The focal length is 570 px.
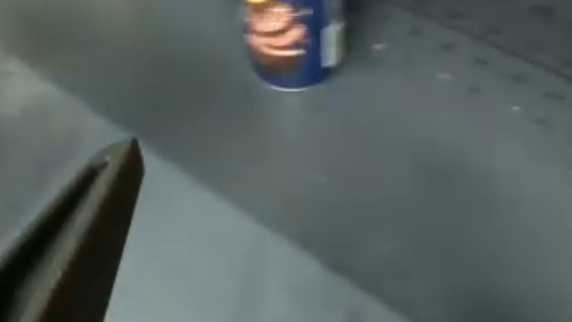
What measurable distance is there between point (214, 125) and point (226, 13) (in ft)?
0.375

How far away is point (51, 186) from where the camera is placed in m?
0.377

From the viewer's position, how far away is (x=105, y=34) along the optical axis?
0.463m

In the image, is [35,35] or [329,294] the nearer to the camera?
[329,294]

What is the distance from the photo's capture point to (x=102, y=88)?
428 mm

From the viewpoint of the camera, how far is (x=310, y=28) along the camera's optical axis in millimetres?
369

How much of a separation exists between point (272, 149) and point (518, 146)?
0.516 ft

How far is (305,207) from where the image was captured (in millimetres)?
352

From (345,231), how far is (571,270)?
128mm

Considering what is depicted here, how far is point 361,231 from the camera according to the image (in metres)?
0.338

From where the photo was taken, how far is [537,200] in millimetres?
328

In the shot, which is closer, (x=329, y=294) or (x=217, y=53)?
(x=329, y=294)

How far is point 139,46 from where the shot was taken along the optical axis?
0.452 metres

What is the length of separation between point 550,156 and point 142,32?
0.315 metres

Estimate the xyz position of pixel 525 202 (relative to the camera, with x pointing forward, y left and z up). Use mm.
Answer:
(329, -142, -24)

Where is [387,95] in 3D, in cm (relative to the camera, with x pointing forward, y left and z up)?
(39.2, -7.1, 4.5)

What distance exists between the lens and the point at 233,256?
33.4 centimetres

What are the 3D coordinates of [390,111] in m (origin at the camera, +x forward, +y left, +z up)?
(0.384, -0.072, 0.034)

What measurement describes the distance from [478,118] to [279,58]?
138 millimetres

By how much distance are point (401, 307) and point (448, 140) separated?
11.6 cm
